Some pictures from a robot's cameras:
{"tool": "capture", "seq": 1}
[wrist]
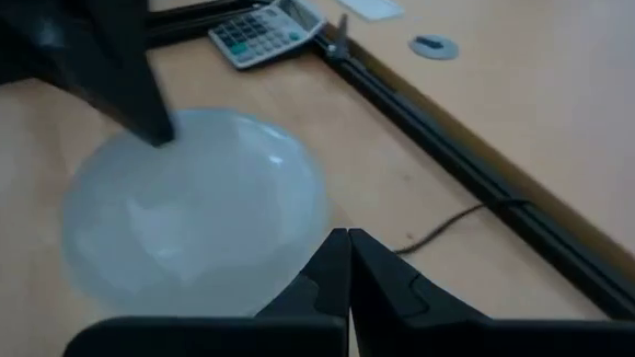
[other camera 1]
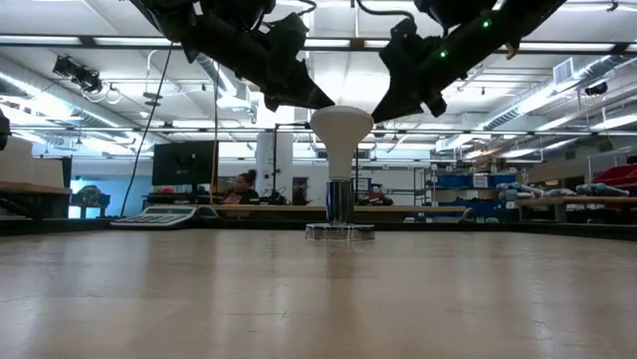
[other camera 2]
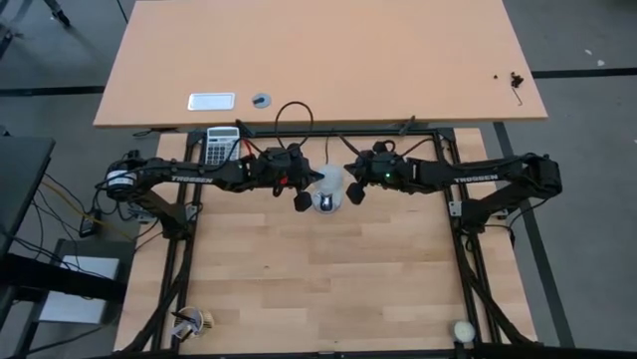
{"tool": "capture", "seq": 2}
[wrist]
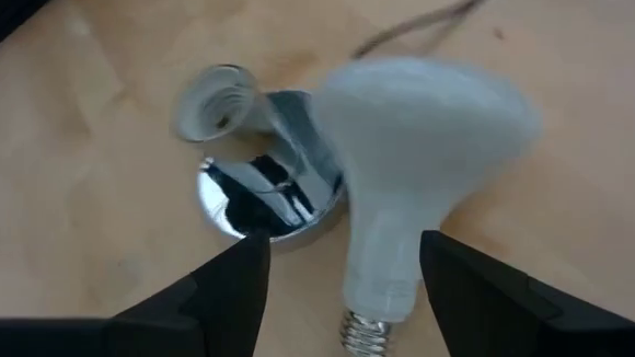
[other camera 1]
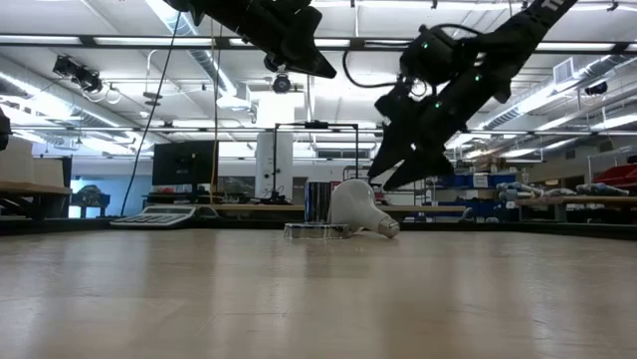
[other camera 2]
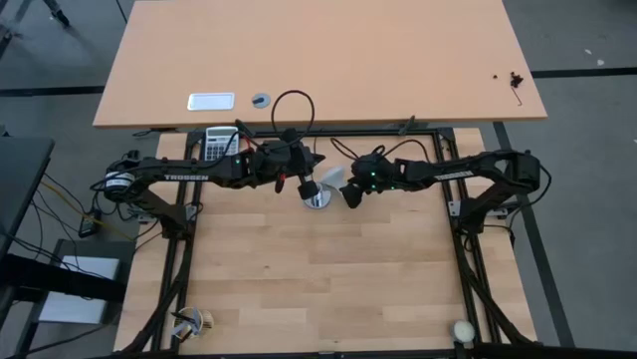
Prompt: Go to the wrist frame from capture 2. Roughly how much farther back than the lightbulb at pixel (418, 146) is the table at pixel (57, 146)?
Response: Approximately 16.8 cm

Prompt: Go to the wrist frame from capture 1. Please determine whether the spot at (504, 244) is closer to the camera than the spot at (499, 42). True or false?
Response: True

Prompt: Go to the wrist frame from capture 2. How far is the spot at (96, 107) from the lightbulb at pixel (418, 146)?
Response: Approximately 28.6 cm

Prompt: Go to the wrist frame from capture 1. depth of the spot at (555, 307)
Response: Approximately 28.3 cm

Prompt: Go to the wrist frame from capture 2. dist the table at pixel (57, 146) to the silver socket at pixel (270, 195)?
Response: Approximately 22.6 cm

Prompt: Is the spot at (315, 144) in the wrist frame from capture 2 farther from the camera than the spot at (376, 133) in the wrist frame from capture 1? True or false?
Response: False

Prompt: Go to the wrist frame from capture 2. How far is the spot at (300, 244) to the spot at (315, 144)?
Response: Approximately 5.5 cm

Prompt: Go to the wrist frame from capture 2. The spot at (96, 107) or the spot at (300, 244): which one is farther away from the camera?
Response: The spot at (96, 107)

